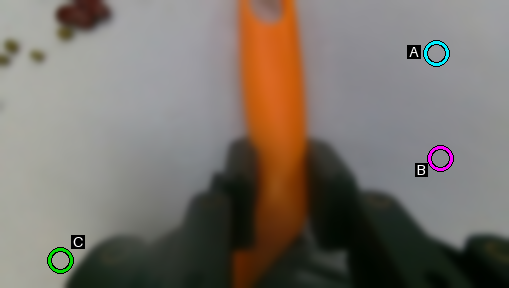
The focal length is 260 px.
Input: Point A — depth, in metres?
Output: That's 0.119 m.
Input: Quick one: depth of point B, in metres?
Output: Approximately 0.112 m.
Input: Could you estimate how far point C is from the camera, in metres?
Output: Around 0.103 m.
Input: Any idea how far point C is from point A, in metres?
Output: Around 0.184 m.
